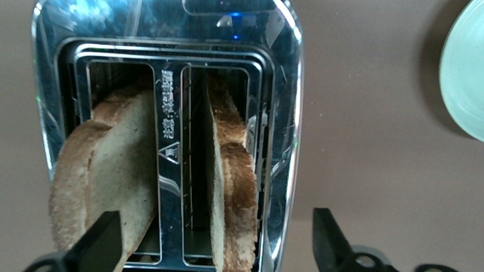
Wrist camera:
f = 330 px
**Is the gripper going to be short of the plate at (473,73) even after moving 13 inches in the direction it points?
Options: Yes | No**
No

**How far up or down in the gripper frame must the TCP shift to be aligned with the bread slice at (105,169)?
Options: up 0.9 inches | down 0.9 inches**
up 0.9 inches

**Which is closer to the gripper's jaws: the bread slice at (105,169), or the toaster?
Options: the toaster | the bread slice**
the bread slice

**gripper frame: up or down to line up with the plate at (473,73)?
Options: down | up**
up

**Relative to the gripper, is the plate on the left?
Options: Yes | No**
No

